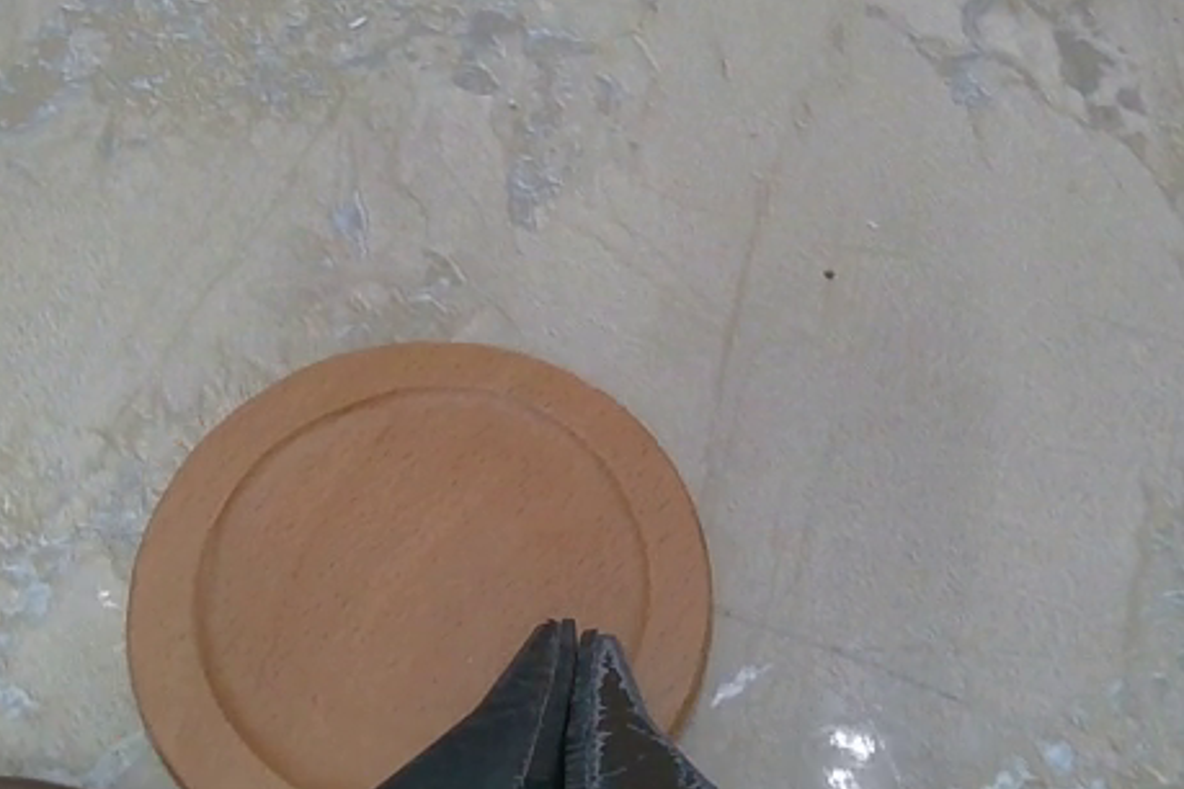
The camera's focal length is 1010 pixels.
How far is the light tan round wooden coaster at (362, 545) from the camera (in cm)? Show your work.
Physical span ≈ 8.9 cm
Edge pixels: (130, 648), (684, 490)
Span in the image = √((684 - 130)² + (648 - 490)²) = 576 px
Depth = focal length · physical span / span in the image = 1010 · 8.9 / 576 = 15.6 cm
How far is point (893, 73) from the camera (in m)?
0.223
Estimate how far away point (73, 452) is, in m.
0.170
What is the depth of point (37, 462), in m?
0.169
